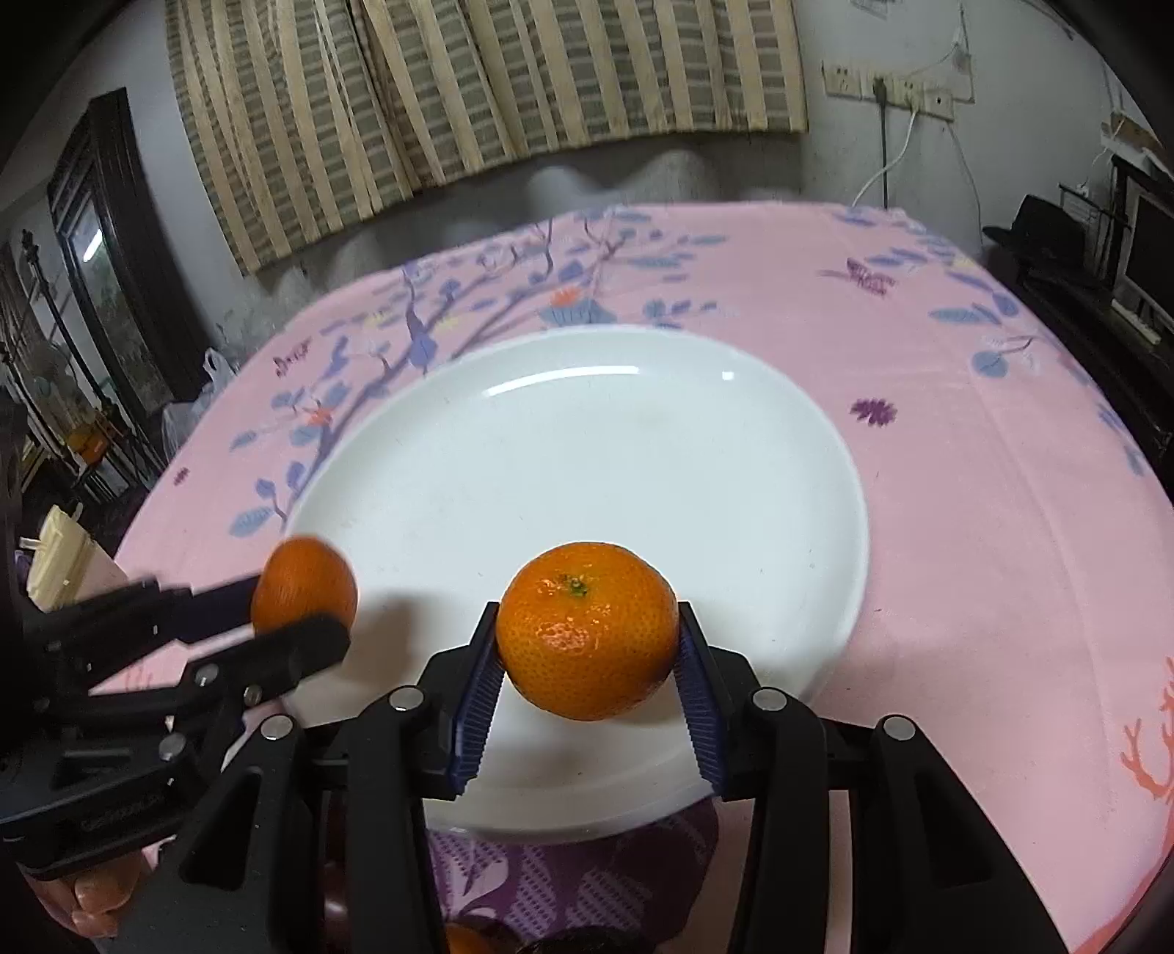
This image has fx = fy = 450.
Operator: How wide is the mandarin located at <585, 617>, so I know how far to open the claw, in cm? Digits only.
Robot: 4.2
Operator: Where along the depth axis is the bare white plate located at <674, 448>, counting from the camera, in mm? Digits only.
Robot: 212
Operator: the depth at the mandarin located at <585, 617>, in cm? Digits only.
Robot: 9.4
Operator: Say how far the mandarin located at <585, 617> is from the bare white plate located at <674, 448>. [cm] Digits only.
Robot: 13.4
